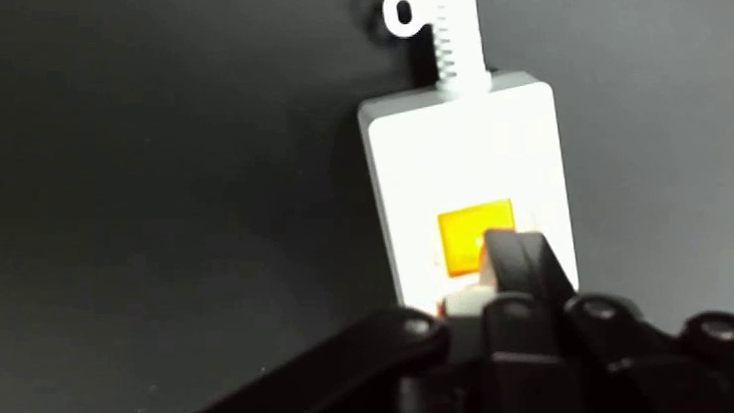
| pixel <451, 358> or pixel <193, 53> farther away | pixel <193, 53> |
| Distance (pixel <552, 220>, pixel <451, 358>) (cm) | 8.4 |
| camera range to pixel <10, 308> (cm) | 22.7 |
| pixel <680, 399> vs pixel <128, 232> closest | pixel <680, 399> |
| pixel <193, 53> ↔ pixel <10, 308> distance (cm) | 9.7 |
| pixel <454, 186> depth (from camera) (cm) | 19.2 |
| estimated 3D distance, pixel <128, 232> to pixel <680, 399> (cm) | 17.1 |
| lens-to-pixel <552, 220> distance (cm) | 19.5 |
